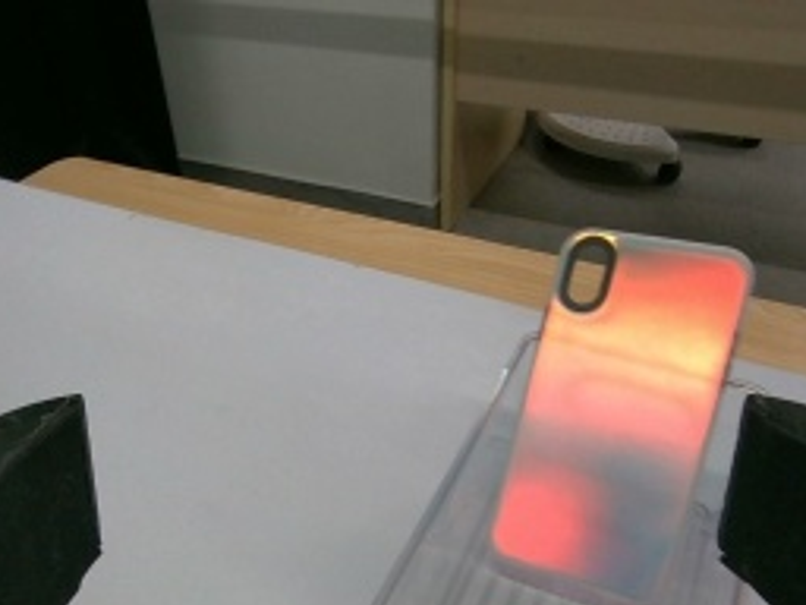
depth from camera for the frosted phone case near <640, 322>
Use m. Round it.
0.27
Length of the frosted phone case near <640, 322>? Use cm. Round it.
15
